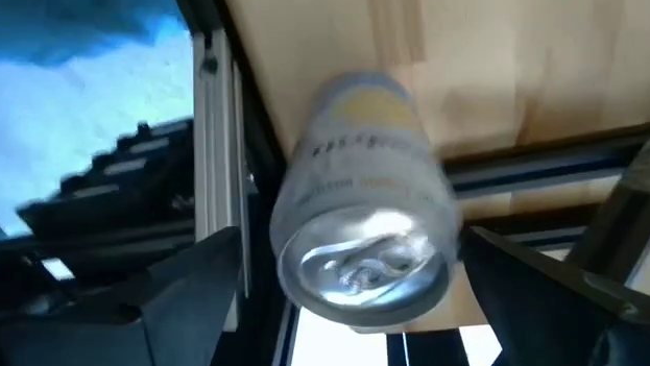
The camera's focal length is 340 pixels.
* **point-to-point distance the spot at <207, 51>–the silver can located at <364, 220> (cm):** 13.6
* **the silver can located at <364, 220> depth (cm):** 10.5
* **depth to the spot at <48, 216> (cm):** 28.7
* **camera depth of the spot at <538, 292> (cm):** 7.5
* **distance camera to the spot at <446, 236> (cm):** 10.7
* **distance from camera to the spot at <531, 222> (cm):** 22.4
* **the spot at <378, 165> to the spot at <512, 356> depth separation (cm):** 3.2
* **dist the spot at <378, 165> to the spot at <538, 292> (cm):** 5.9
